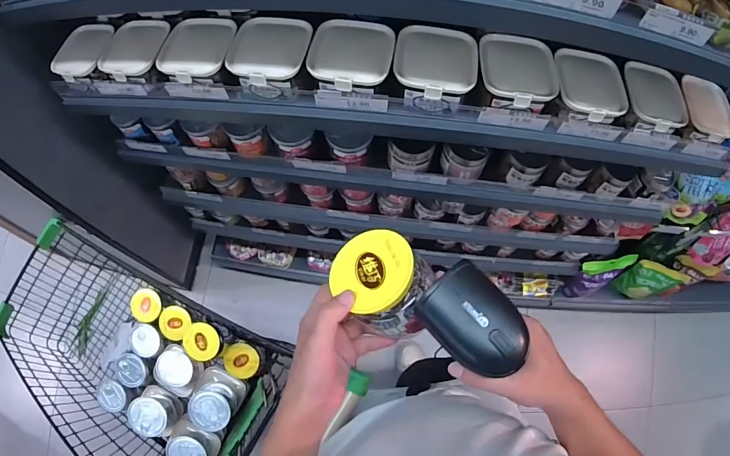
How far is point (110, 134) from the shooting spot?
31.52 inches

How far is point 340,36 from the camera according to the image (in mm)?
555

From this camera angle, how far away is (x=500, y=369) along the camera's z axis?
0.32m

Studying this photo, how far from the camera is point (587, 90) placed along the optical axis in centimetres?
52.6

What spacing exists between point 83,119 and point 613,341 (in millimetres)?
1855

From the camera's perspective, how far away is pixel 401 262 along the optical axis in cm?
38.2

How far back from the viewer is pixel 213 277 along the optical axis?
1671mm

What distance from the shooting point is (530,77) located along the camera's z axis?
533 mm

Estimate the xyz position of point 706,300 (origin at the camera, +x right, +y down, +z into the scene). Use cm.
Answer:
(147.9, 36.6, 142.1)

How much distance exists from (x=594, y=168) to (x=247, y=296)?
1374 millimetres

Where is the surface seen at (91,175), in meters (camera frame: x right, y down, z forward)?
(-0.624, -0.103, 0.839)

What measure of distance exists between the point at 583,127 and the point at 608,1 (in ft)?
0.76

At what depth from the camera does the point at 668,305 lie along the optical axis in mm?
1401

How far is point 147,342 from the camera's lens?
91.1 centimetres

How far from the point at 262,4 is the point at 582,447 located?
724mm

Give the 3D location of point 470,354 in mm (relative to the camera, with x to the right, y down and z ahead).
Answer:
(83, 101, 323)

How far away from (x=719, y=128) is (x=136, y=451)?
53.45 inches
